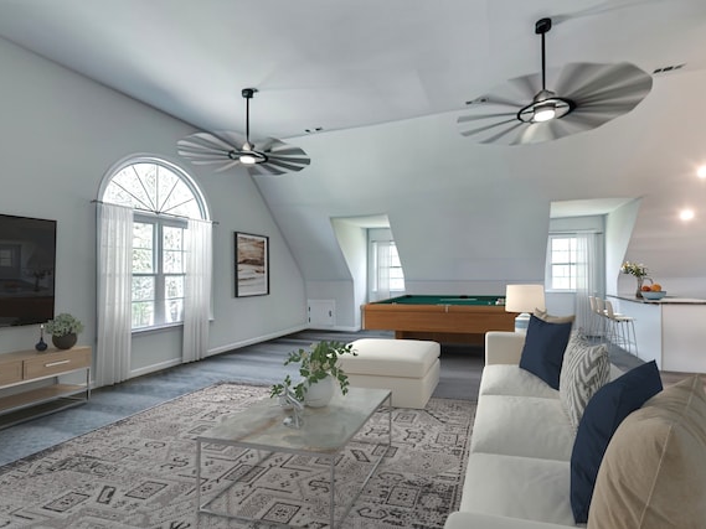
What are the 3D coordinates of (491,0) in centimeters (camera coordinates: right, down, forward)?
(99, -187, 289)

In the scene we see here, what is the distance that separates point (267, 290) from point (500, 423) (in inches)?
227

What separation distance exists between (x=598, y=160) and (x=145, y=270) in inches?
234

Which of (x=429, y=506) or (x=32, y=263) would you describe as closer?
(x=429, y=506)

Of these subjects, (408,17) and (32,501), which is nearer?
(32,501)

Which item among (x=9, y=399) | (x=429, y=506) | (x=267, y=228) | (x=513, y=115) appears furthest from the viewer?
(x=267, y=228)

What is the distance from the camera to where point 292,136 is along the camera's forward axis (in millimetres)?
6073

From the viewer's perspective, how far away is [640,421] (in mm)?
931

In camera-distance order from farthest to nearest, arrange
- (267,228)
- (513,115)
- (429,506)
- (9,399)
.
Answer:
(267,228), (9,399), (513,115), (429,506)

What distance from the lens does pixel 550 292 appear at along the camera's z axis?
25.6 feet

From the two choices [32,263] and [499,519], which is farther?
[32,263]

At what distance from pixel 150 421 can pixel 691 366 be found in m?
5.80

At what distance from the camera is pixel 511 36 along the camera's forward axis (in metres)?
3.36

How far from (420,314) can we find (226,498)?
11.5ft

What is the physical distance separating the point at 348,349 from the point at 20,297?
3125mm

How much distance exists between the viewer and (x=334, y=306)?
8.64 meters

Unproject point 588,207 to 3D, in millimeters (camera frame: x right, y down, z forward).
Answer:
(3850, -931, 6596)

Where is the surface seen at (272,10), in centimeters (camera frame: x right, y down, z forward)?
(-59, -188, 308)

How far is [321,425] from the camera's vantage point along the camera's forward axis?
7.10 ft

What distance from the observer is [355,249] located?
8466mm

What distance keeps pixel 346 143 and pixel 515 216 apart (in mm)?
2807

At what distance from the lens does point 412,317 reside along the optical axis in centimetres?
537

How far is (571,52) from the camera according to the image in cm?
365
